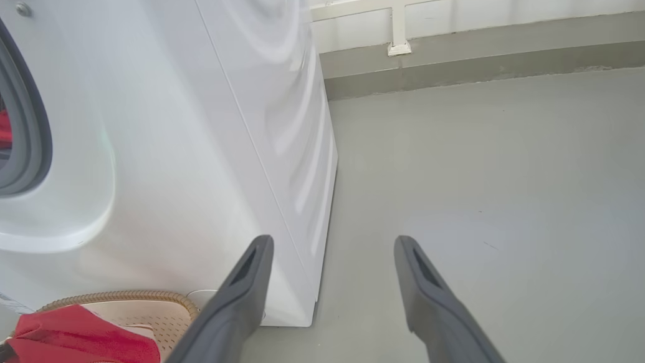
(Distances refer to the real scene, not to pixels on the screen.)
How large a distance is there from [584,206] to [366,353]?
41.9 cm

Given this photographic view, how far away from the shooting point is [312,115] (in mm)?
470

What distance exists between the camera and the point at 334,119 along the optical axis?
844mm

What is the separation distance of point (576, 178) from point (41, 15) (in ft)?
2.34

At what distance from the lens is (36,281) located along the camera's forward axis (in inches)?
15.87

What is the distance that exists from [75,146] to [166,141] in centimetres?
10.5

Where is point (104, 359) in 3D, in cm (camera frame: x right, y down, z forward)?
(-21.0, 17.1, 27.9)

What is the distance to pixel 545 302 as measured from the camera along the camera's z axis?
382 mm

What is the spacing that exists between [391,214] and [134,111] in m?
0.44

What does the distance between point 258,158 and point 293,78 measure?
0.15 meters

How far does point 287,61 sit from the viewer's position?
14.40 inches

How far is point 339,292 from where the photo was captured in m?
0.45

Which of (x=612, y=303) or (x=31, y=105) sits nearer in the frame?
(x=31, y=105)

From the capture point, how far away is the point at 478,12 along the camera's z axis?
912mm

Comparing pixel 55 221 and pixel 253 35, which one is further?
pixel 55 221

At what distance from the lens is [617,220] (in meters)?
0.45

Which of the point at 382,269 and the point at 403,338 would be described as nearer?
the point at 403,338

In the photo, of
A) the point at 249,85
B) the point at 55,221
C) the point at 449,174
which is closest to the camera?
the point at 249,85

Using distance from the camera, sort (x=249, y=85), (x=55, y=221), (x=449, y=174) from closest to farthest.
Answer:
1. (x=249, y=85)
2. (x=55, y=221)
3. (x=449, y=174)

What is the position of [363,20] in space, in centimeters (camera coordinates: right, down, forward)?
(12.2, -47.8, 92.0)

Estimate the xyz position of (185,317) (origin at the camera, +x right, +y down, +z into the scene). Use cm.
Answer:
(-16.6, 16.5, 36.1)

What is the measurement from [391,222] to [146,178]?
400mm

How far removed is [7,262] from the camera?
37.5cm
